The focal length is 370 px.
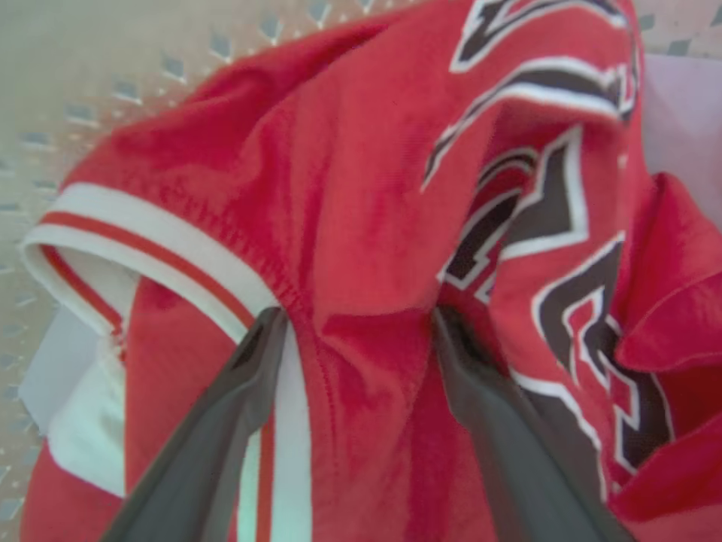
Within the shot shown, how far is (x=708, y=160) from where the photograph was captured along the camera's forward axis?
0.375 feet

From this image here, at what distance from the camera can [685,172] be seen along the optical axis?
12.0cm

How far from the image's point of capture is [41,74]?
17.7 cm

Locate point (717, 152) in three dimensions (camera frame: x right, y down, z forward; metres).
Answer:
(0.109, -0.036, 0.111)

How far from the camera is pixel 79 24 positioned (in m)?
0.180

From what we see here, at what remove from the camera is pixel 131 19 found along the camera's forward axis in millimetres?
179

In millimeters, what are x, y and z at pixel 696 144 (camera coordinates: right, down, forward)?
(105, -40, 114)

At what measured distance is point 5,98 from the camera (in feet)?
0.581

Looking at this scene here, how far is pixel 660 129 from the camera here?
12.0 cm

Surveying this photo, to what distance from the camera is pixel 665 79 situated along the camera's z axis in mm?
112

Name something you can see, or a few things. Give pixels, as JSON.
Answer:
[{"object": "jersey", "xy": [360, 248]}]
